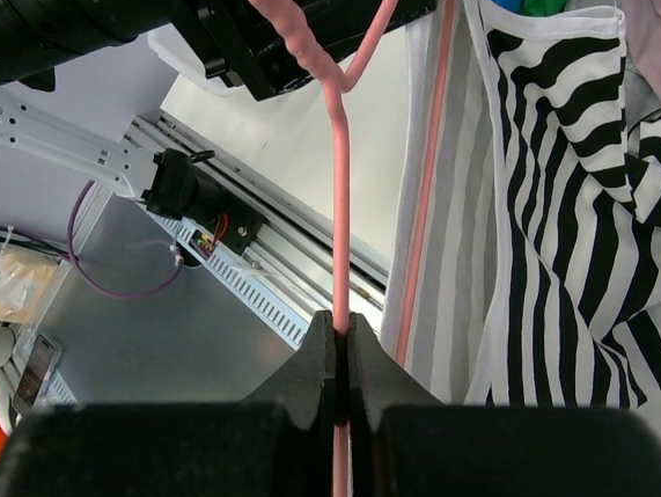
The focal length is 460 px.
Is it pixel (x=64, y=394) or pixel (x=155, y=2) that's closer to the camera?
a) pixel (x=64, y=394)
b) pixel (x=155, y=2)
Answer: b
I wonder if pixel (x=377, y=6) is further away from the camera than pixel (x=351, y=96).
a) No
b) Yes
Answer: a
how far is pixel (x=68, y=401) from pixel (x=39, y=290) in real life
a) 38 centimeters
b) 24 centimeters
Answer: b
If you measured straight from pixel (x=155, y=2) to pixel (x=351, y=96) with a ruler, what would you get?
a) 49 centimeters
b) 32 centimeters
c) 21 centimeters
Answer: a
